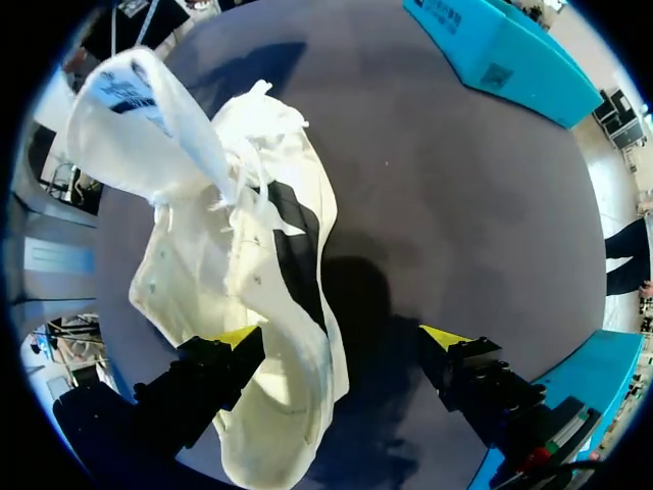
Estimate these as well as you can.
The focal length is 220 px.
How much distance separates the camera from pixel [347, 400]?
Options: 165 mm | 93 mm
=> 165 mm
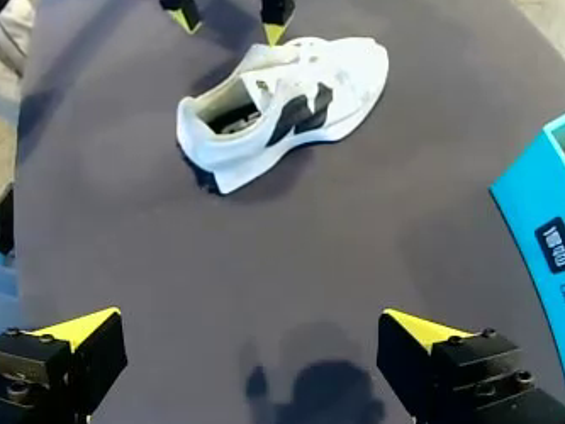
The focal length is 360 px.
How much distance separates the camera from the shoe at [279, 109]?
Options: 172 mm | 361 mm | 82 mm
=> 361 mm
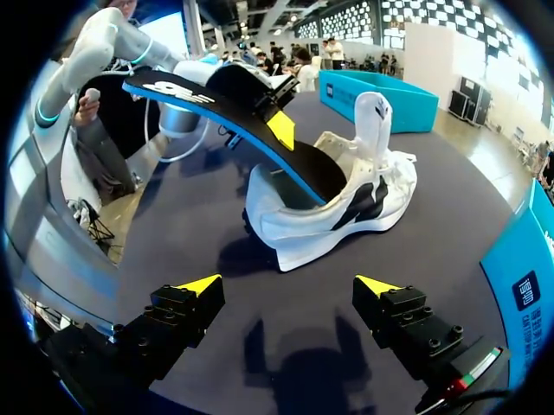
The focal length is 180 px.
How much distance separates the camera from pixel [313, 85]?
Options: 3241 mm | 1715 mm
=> 1715 mm
